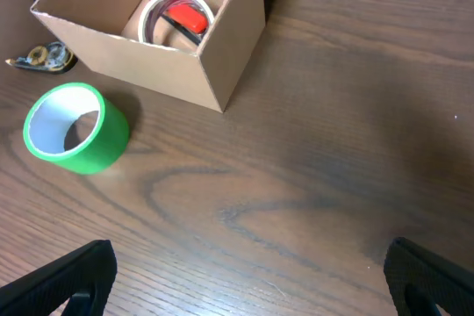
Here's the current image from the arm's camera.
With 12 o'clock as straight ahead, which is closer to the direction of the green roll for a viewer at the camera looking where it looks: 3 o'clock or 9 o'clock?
9 o'clock.

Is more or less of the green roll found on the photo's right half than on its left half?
Less.

